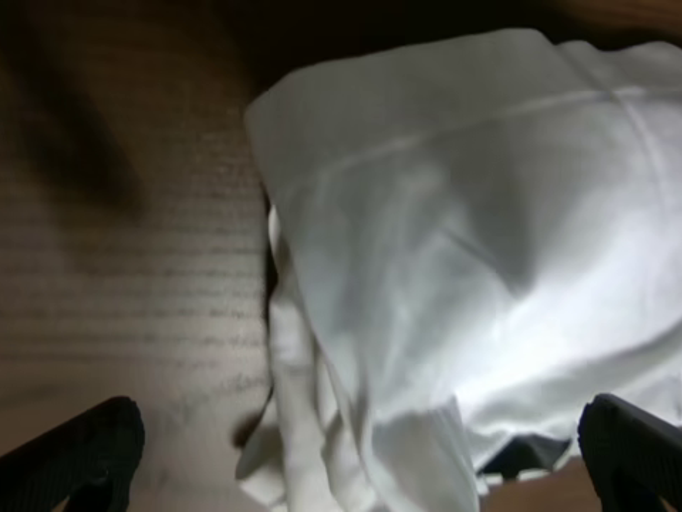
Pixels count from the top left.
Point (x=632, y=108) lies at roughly 0.118m from the camera.
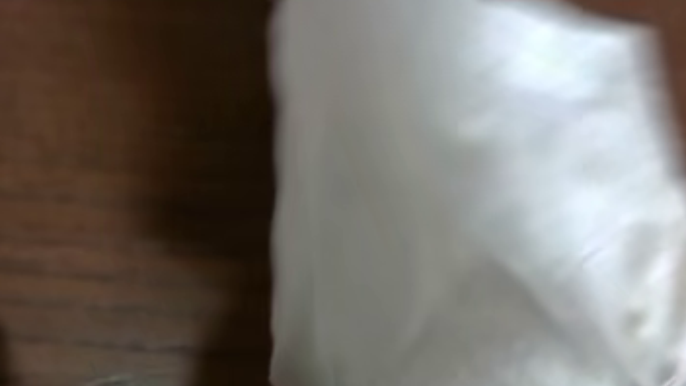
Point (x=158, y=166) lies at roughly 0.182m from the camera.
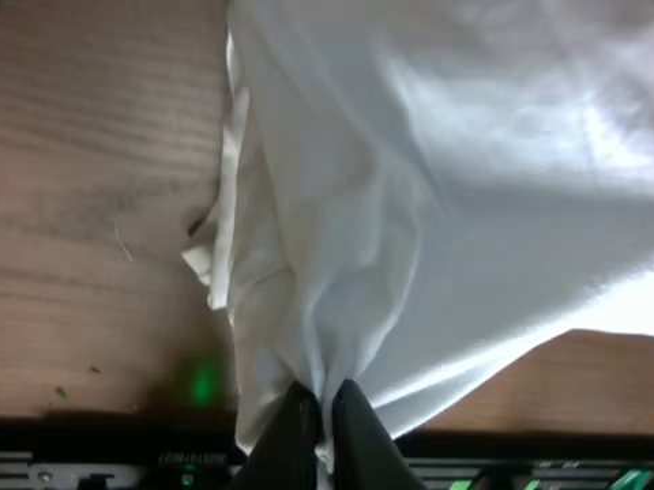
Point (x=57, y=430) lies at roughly 0.301m from the camera.
